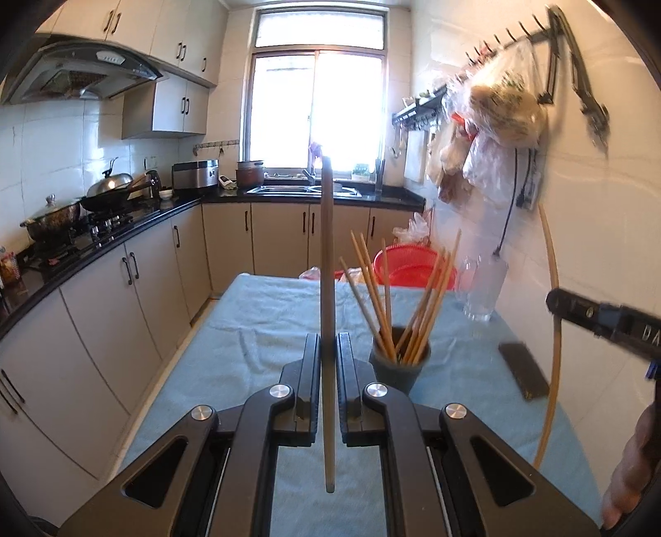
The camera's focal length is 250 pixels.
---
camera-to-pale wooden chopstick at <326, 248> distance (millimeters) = 110
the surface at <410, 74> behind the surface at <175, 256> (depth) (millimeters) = 256
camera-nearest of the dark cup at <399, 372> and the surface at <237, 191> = dark cup at <399, 372>
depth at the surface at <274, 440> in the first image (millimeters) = 67
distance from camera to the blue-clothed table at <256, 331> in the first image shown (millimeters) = 464
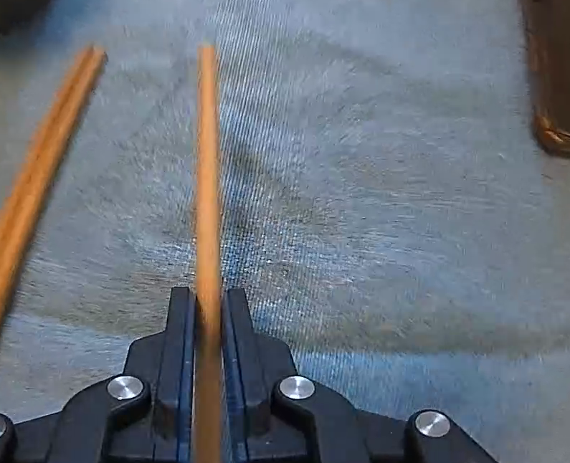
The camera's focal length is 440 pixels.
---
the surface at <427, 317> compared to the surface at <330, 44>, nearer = surface at <427, 317>
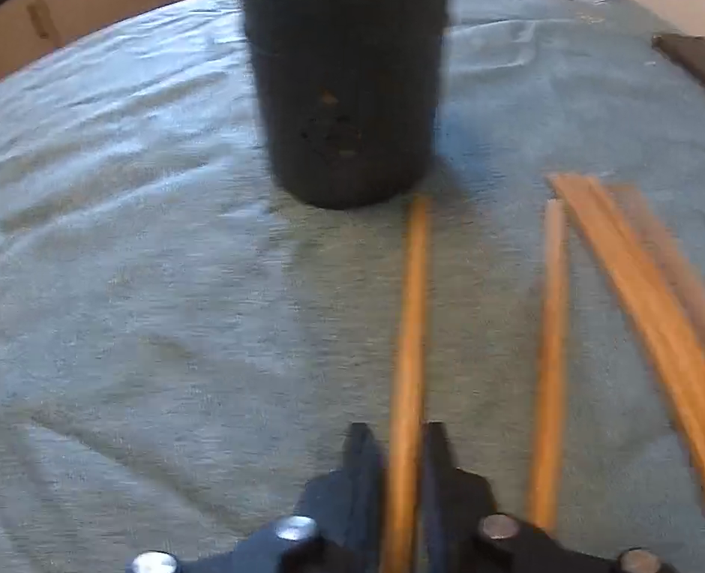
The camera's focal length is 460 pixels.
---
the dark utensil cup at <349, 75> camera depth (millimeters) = 135
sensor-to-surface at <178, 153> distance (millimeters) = 215
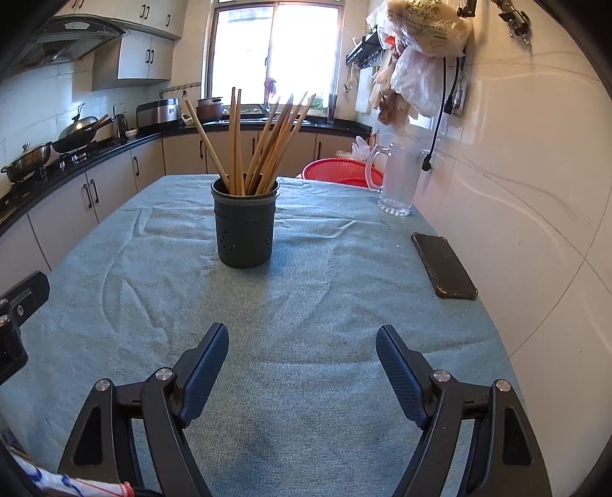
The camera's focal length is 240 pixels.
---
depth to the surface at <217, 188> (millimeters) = 261
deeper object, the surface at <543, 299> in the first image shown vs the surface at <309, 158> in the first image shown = surface at <309, 158> in the first image shown
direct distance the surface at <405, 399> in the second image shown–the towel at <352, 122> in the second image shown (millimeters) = 104
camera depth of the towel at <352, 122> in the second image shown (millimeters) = 166
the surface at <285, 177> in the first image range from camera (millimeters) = 1929
